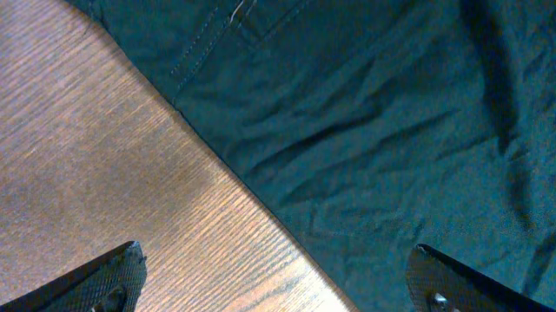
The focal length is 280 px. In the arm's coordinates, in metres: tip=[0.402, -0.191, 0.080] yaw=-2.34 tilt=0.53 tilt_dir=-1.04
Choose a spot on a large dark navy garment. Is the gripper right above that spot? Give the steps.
Large dark navy garment: pixel (369, 105)
Spot straight below the gripper: (254, 219)
Offset right in the image ≈ 0.083 m
Offset up in the image ≈ 0.081 m
Image right, in the arm's axes = (cos(yaw), sin(yaw)) = (cos(-2.34), sin(-2.34)) = (-0.696, -0.718)
Image up, in the arm's axes = (-sin(yaw), cos(yaw)) = (0.718, -0.696)
Move = offset right · image right + offset up · image up = 0.083 · (-0.696, -0.718) + 0.081 · (0.718, -0.696) = (0.000, -0.116) m
New position = tip + move = (0.402, -0.191) + (0.000, -0.116) = (0.402, -0.307) m
Length of the move = √(0.000² + (-0.116)²) = 0.116 m
Lined up (within 0.02 m)? 0.116 ≥ 0.02, so no
